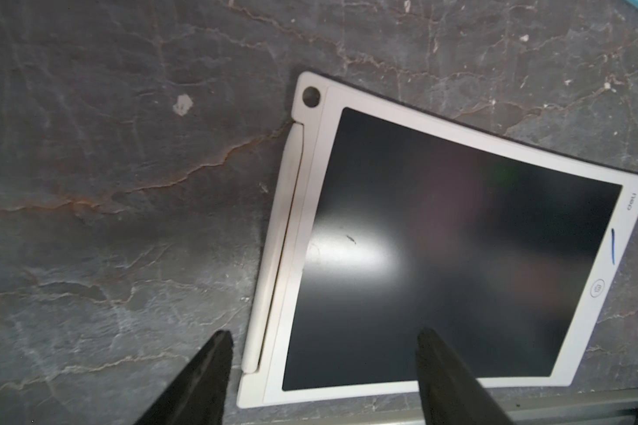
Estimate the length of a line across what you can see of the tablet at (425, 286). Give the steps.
Physical span ≈ 15.4 cm
Opposite edges: (392, 392), (474, 130)
Apparent span = √((474 - 392)² + (392 - 130)²) = 275 px
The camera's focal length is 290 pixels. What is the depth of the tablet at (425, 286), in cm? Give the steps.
Distance = focal length × physical span / apparent span = 290 × 15.4 / 275 = 16.2 cm
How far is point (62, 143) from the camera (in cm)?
11.1
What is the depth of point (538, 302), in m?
0.198
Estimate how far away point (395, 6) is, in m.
0.132
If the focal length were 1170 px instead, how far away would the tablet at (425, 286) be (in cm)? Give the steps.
Distance = focal length × physical span / apparent span = 1170 × 15.4 / 275 = 65.5 cm
